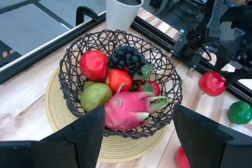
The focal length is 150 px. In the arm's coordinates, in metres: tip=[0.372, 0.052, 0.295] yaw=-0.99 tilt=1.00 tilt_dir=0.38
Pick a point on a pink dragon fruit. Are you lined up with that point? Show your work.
Pink dragon fruit: pixel (130, 108)
Spot straight below the gripper: (91, 167)
Error right in the image ≈ 0.059 m
Error up in the image ≈ 0.100 m
Image right, in the arm's axes = (cos(yaw), sin(yaw)) = (cos(-0.99), sin(-0.99)) = (0.549, -0.836)
Image up, in the arm's axes = (-sin(yaw), cos(yaw)) = (0.836, 0.549)
Move = error right · image right + error up · image up = 0.059 · (0.549, -0.836) + 0.100 · (0.836, 0.549) = (0.116, 0.006) m
Goal = tip + move = (0.372, 0.052) + (0.116, 0.006) = (0.488, 0.058) m
Distance to move = √(0.116² + 0.006²) = 0.116 m
Lined up (within 0.02 m)? 0.116 ≥ 0.02, so no
